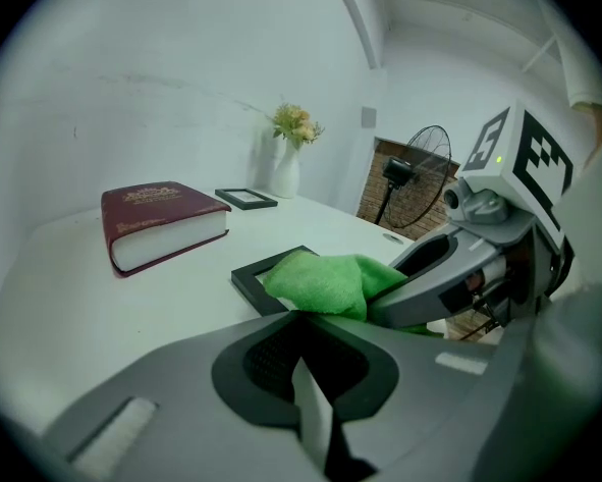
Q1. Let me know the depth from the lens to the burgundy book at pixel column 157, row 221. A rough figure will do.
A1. It's about 12 centimeters away.

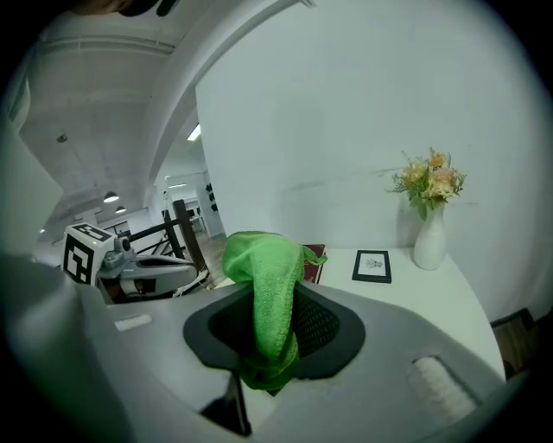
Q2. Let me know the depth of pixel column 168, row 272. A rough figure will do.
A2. It's about 13 centimeters away.

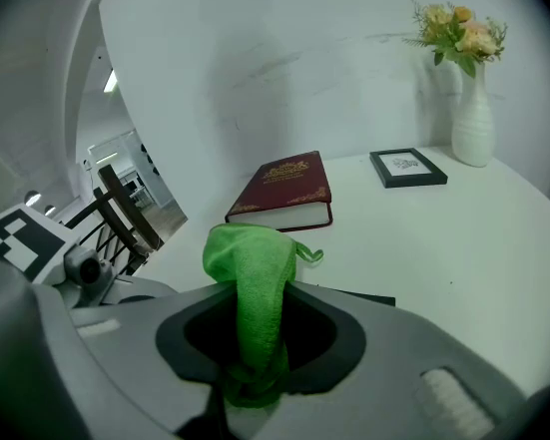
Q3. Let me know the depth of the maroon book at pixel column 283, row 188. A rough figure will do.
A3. It's about 23 centimeters away.

